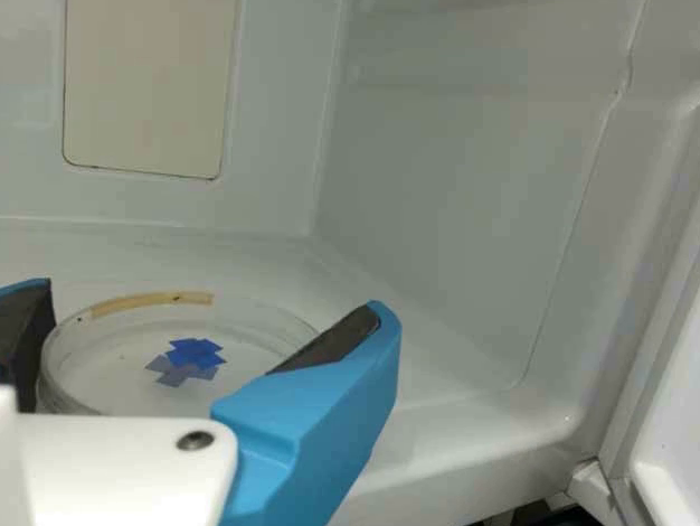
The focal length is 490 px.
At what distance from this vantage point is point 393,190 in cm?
33.2

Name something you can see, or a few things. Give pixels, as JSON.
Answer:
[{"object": "round clear petri dish", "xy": [125, 359]}]

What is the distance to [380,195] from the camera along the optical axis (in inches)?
13.56

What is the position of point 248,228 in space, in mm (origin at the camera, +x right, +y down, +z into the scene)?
(-84, -28, 403)

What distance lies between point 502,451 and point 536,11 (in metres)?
0.20

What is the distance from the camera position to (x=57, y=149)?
1.074 ft

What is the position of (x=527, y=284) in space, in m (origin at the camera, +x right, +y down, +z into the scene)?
(0.085, 0.010, 0.234)

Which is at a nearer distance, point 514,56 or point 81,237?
point 514,56

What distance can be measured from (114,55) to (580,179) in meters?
0.30

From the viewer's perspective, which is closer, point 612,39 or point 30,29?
point 612,39

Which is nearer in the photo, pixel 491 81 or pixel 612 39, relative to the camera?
pixel 612 39

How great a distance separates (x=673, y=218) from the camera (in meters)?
0.18

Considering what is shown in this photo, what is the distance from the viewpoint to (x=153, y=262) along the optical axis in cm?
31.5

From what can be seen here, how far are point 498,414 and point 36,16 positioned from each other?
0.34 metres

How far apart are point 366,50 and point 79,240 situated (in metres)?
0.24

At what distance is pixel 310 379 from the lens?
0.08 m

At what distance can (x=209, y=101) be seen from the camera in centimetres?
35.9

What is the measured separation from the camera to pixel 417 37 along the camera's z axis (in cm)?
31.4
